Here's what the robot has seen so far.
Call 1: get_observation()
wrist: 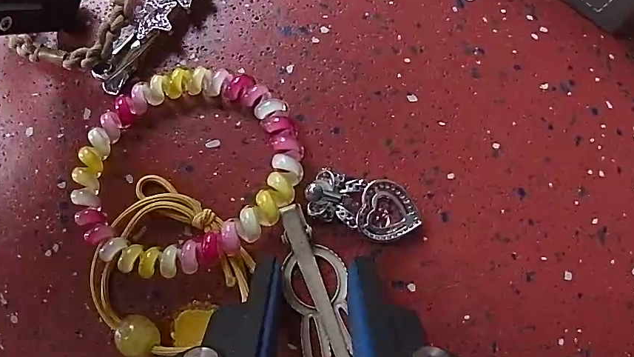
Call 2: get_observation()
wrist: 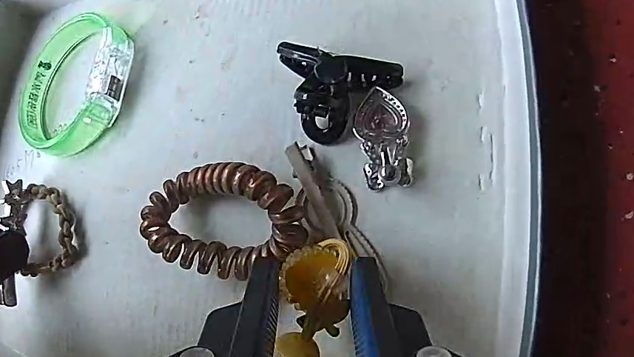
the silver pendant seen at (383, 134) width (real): 1.6 centimetres
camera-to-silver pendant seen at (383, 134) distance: 14.4 centimetres
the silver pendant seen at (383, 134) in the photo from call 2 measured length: 3.2 centimetres
